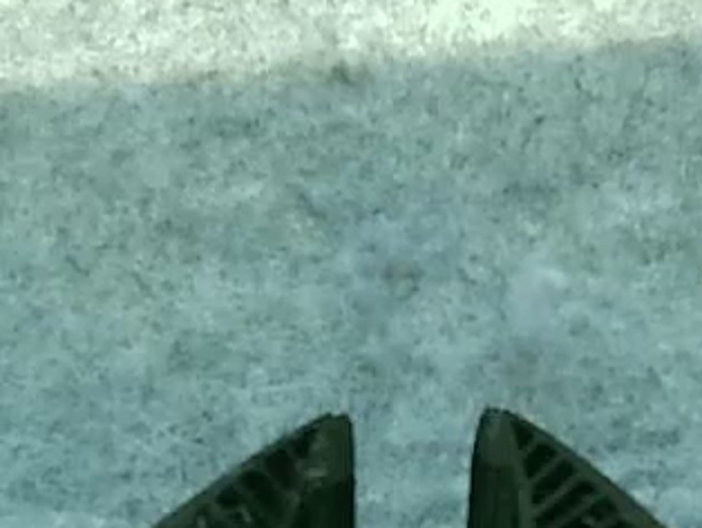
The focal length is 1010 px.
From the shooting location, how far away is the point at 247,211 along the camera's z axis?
0.525 ft

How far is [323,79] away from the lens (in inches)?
6.48

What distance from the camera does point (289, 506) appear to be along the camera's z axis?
107mm

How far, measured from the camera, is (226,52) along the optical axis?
169 mm

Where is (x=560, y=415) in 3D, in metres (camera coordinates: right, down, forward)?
(0.030, 0.022, 0.143)

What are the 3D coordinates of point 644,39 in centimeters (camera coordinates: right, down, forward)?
(4.7, -3.6, 15.7)

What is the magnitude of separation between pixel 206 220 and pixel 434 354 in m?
0.04

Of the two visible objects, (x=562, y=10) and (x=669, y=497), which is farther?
(x=562, y=10)

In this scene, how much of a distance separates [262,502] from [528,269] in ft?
0.20

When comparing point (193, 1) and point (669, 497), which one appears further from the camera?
point (193, 1)

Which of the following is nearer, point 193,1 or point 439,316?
point 439,316

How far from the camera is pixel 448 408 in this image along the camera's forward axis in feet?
0.48

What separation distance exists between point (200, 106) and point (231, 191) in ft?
0.05

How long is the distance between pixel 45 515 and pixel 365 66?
0.08m

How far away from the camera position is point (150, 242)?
161 millimetres

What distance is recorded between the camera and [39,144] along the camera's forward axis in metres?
0.17

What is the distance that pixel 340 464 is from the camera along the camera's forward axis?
115 mm

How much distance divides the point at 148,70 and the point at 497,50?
2.27 inches

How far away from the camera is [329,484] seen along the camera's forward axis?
11.2cm

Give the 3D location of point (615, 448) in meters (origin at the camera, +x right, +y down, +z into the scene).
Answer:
(0.038, 0.026, 0.140)
